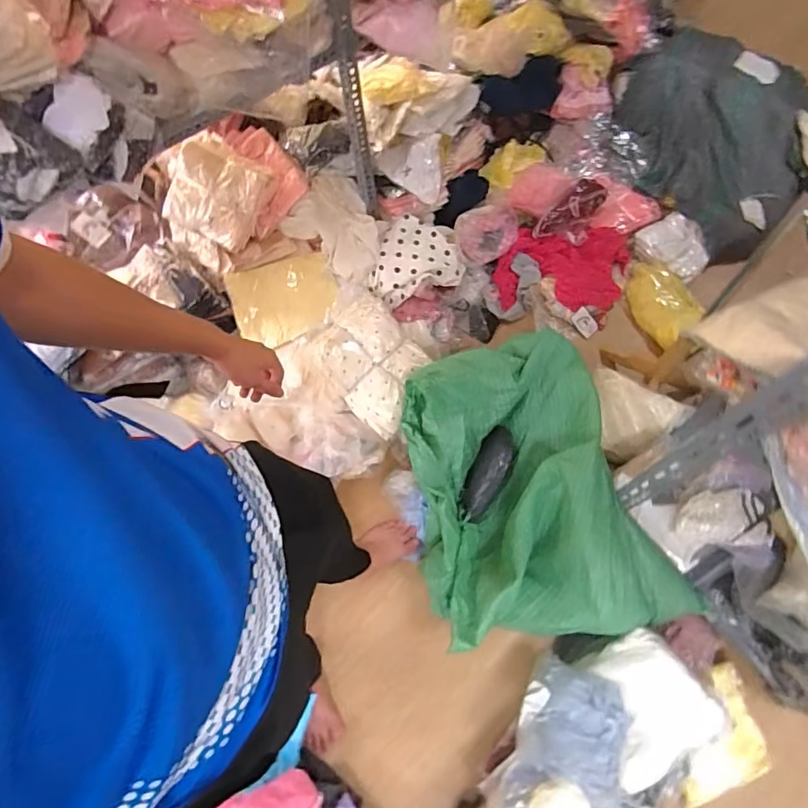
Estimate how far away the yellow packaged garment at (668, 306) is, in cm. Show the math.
Endpoints: (629, 265), (686, 335)
Real size ≈ 28.6 cm
Apparent size = √((686 − 629)² + (335 − 265)²) = 90 px
Focal length ≈ 500 px
Distance = focal length × real size / apparent size = 500 × 28.6 / 90 = 158.9 cm
